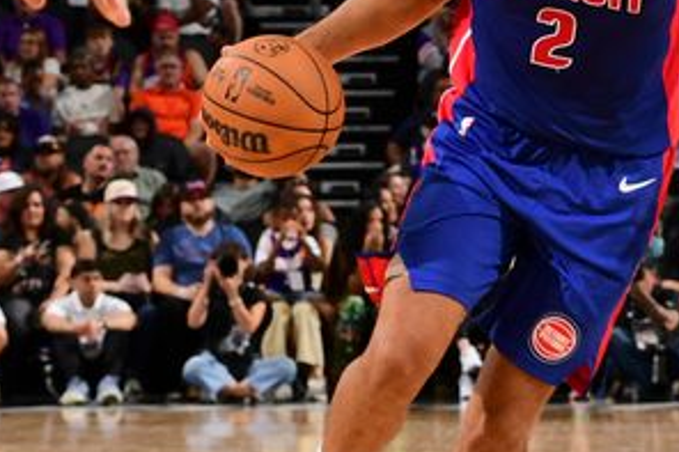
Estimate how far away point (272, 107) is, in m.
4.66
